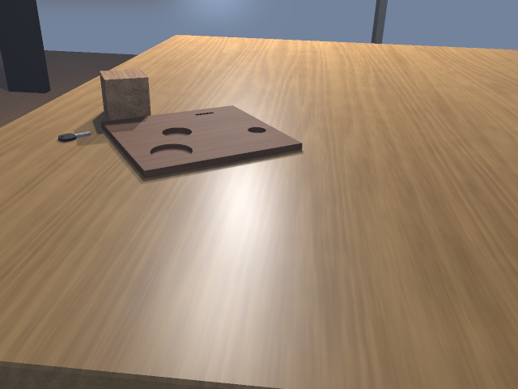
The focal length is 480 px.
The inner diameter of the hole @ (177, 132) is 3.8 centimeters.
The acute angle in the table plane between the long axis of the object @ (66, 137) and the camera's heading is 48 degrees.
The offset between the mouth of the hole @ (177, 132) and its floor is 0.6 centimeters.
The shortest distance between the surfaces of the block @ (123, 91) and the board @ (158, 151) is 1.4 centimeters.
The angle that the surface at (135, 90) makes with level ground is 90 degrees.
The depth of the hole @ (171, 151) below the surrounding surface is 0.5 centimeters.
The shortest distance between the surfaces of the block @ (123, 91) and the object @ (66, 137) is 5.3 centimeters.
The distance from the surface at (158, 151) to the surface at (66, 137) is 12.8 centimeters.
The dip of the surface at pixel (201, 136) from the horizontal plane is 0 degrees.
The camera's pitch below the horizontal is 26 degrees.
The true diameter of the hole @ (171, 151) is 4.8 centimeters.
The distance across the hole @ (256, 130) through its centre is 2.4 centimeters.
